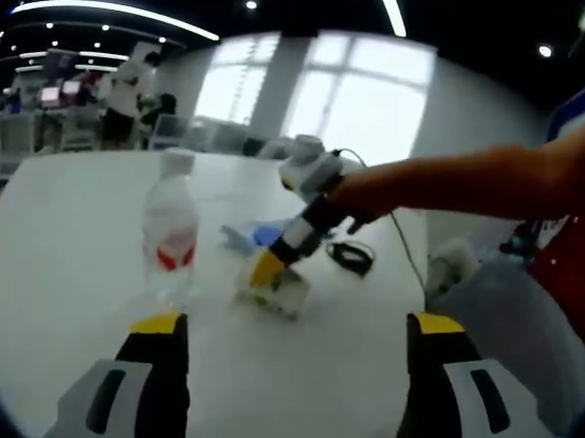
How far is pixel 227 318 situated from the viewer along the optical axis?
9.61 inches

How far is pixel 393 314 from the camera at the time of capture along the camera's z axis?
340mm

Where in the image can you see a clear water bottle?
(170, 229)

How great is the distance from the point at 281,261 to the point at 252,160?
124.7cm

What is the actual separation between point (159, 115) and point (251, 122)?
5.137 feet

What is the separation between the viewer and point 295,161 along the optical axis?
281 millimetres

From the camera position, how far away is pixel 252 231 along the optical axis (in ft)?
1.458

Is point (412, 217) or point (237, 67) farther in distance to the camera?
point (237, 67)

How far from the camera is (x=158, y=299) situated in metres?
0.220

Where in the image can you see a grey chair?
(510, 307)

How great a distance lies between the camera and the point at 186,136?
2.574 meters

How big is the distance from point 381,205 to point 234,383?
25.6 centimetres

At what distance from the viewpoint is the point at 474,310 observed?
267 mm

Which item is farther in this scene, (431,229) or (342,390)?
(431,229)

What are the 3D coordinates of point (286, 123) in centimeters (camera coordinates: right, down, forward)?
(-9.4, -136.3, 301.7)

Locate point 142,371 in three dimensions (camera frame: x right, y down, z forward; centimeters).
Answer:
(-13.9, 14.0, 13.6)

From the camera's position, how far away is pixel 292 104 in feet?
9.573

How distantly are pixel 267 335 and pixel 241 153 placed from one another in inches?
111.60

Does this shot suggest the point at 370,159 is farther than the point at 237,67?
No
